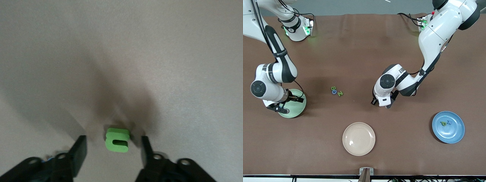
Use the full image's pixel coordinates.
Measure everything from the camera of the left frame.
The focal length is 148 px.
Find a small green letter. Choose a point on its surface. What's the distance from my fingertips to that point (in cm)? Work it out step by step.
Where the fingertips would meet: at (113, 148), depth ≈ 16.4 cm
Small green letter: at (117, 139), depth ≈ 14.8 cm
Ahead = object depth - fingertip depth = 14.8 - 16.4 = -1.6 cm
Right of the fingertips ≈ 0.5 cm
Down from the fingertips ≈ -1.5 cm
Straight-line distance = √(ahead² + right² + down²) = √((-1.6)² + 0.5² + (-1.5)²) = 2.2 cm
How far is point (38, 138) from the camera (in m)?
0.16
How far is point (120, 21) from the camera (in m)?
0.12
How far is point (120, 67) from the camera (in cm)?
13.4
